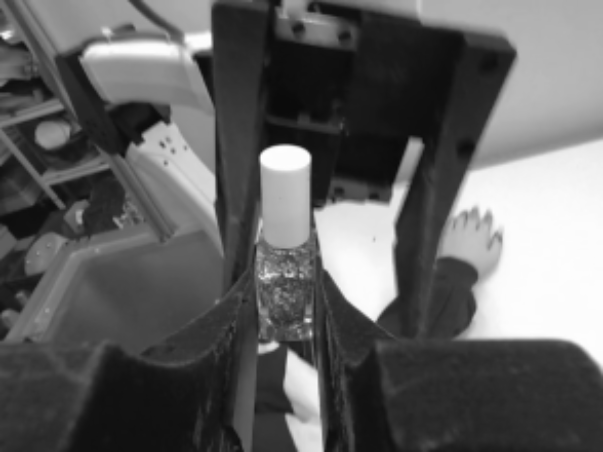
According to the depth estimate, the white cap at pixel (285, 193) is 107mm from the camera.
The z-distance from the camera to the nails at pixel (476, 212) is 623mm.
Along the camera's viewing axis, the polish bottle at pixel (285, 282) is 118mm out.
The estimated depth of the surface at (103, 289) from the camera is 736mm.
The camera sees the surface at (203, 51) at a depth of 287mm.
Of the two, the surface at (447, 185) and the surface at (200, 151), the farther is the surface at (200, 151).
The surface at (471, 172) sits 729mm from the camera.
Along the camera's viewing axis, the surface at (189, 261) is 734mm out.
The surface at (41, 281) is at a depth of 808mm.
